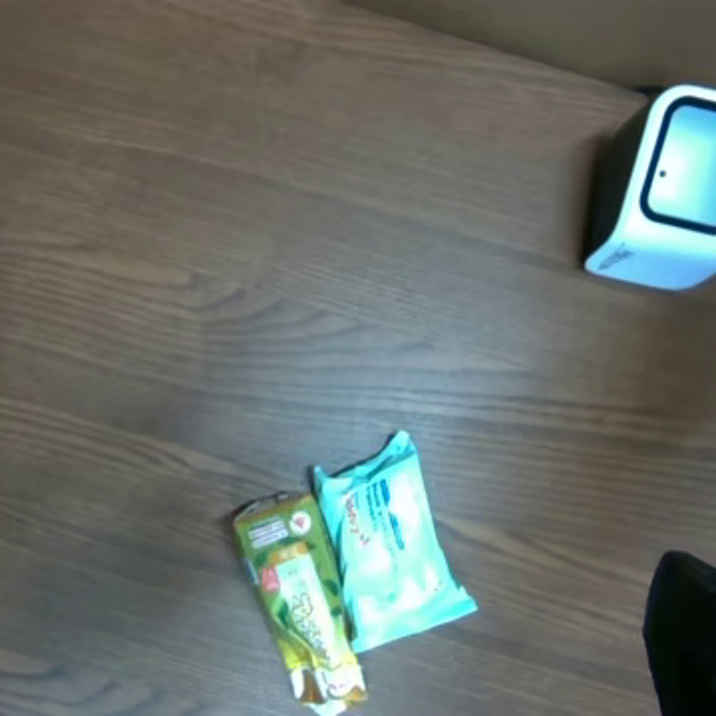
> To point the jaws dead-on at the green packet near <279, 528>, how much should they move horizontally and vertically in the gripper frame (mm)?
left 12 mm, down 207 mm
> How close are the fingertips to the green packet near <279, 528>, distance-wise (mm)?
328 mm
